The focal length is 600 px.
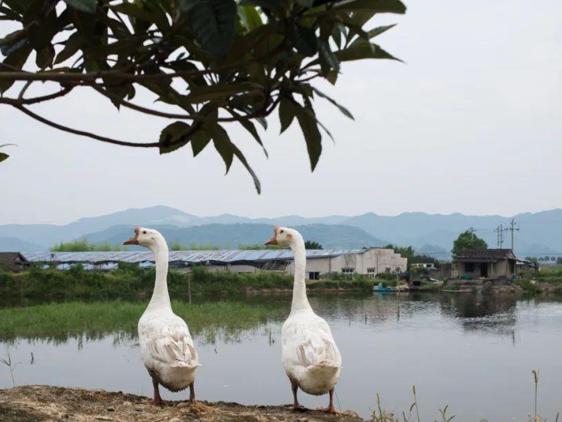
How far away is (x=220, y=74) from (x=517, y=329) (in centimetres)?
2119

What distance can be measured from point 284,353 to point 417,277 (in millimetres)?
41988

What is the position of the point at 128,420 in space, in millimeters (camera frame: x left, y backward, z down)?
(807, -3156, 1113)

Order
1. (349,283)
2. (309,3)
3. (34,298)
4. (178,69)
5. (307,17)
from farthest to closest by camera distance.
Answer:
1. (349,283)
2. (34,298)
3. (178,69)
4. (307,17)
5. (309,3)

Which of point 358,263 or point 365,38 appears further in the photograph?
point 358,263

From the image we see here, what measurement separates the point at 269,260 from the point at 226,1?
136 ft

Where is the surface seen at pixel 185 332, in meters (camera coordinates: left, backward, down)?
(0.80, -5.05, 1.03)

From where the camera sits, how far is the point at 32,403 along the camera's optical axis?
9.98ft

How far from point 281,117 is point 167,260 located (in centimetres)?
431

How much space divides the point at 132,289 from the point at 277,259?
12.7 m

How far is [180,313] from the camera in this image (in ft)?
64.4

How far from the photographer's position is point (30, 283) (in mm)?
32581

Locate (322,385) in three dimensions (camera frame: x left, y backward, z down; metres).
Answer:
(-0.32, -4.66, 1.34)

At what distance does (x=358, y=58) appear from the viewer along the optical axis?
1581 millimetres

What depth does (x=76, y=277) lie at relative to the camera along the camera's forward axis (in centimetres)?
3305

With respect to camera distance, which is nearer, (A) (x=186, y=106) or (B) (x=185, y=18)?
(B) (x=185, y=18)

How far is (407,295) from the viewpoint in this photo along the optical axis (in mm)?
36058

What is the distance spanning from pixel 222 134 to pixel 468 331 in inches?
780

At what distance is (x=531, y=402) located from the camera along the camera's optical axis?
1132 centimetres

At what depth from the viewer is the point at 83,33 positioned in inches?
65.5

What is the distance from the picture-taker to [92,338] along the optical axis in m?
16.0

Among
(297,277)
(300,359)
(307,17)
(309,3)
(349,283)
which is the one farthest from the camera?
(349,283)
